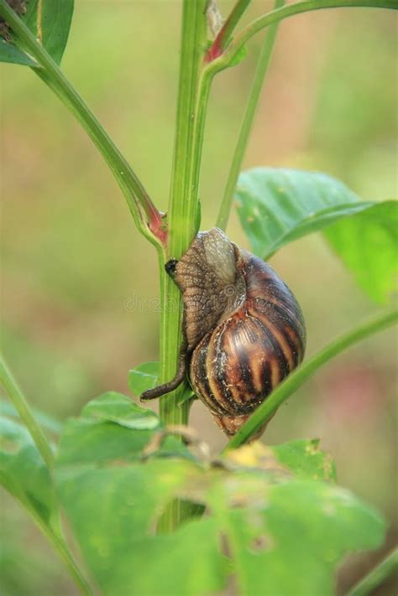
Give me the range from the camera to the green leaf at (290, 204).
About 0.424 metres from the camera.
